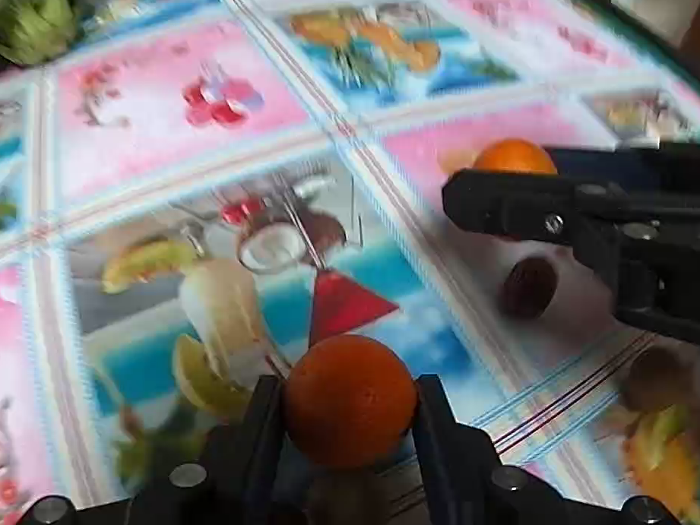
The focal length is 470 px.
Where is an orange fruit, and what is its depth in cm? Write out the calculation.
Location: (348, 397)
Endpoints: (304, 454), (392, 352)
Size in the image = sqrt((392 - 304)**2 + (454 - 352)**2) = 135 px
Physical size ~ 3.2 cm
Depth = focal length * physical size / size in the image = 470 * 3.2 / 135 = 11.1 cm
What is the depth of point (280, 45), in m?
0.255
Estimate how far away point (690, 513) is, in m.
0.122
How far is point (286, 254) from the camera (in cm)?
17.2
